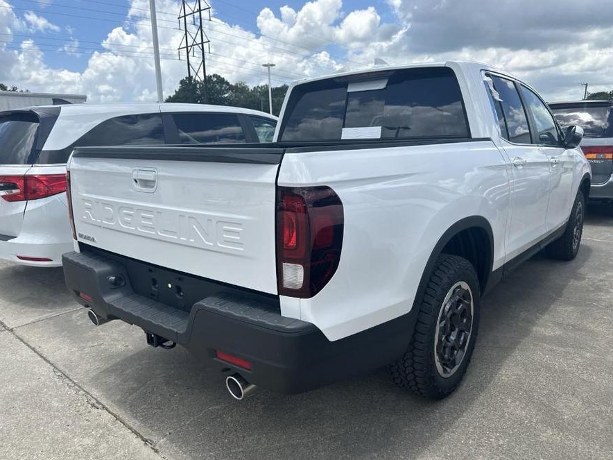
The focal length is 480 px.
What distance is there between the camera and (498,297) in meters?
4.38

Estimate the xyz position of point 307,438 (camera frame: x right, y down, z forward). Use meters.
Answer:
(0.01, 1.07, 2.45)

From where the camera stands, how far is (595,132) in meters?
7.14

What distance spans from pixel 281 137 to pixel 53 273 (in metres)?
3.30

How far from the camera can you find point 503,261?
3.26 m

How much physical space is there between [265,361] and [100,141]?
3582mm

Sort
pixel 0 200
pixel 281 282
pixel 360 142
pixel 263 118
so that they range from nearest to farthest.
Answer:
pixel 281 282
pixel 360 142
pixel 0 200
pixel 263 118

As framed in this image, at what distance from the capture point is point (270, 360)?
74.0 inches

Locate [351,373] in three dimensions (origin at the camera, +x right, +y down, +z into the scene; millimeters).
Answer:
(199, 627, 2088)

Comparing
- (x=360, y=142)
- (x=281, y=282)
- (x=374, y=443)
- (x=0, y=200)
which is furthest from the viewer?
(x=0, y=200)

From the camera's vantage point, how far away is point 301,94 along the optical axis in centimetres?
388

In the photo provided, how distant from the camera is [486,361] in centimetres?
315

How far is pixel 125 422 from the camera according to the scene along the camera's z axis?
264cm

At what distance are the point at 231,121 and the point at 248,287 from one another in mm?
4393

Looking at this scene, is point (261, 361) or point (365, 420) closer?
point (261, 361)

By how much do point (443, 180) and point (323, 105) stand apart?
5.18ft

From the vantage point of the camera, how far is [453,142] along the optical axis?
2.65 m

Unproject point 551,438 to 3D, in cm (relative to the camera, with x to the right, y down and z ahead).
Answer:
(121, 103, 235)

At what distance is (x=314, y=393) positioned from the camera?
113 inches

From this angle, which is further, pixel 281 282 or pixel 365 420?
pixel 365 420

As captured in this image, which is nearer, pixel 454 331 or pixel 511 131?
pixel 454 331

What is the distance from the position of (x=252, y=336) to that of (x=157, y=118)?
3.95 m

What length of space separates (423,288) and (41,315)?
11.5ft
